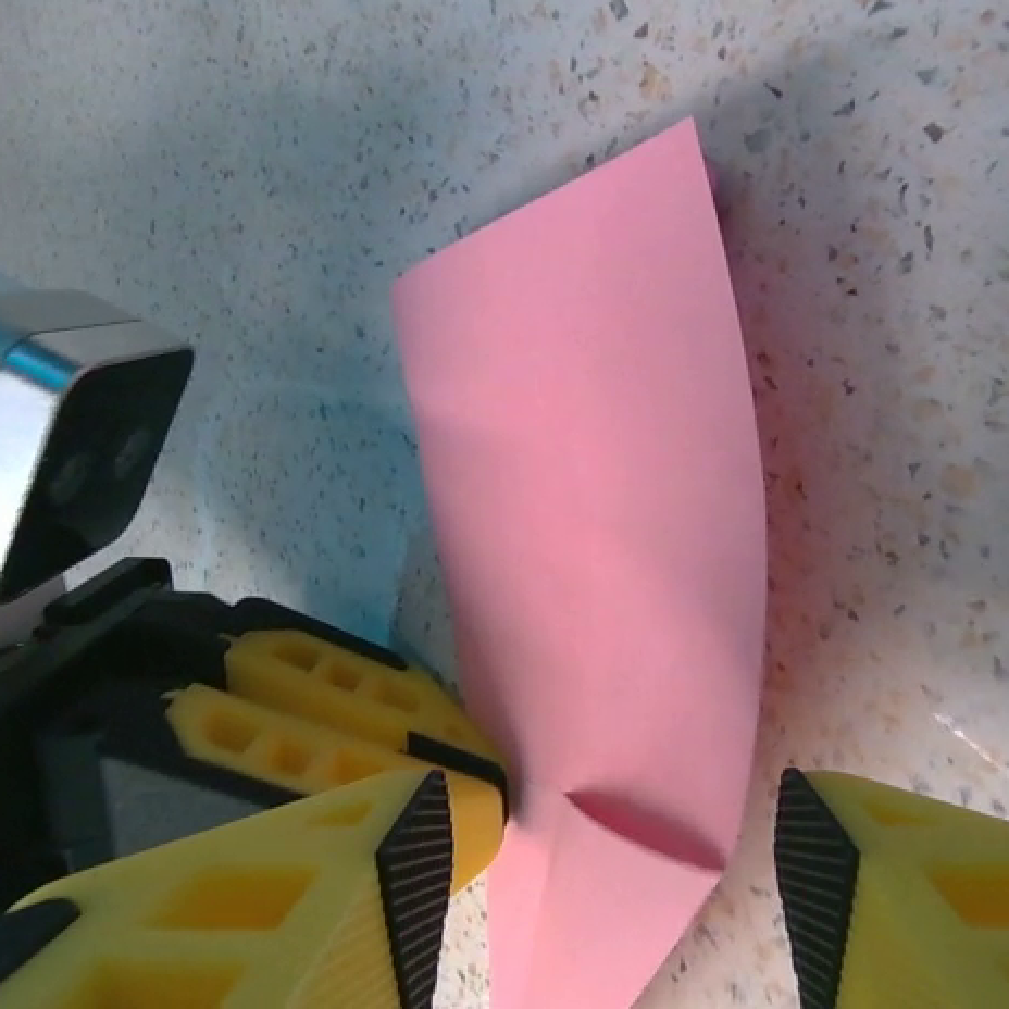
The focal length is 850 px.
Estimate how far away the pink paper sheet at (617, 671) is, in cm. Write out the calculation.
Real span: about 13.6 cm
Edges: (550, 196), (660, 967)
Apparent span = sqrt((660 - 550)^2 + (967 - 196)^2) = 779 px
Distance = focal length * real span / apparent span = 850 * 13.6 / 779 = 14.8 cm
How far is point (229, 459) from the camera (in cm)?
26.4
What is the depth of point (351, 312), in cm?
21.0
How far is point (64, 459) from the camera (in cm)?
12.6
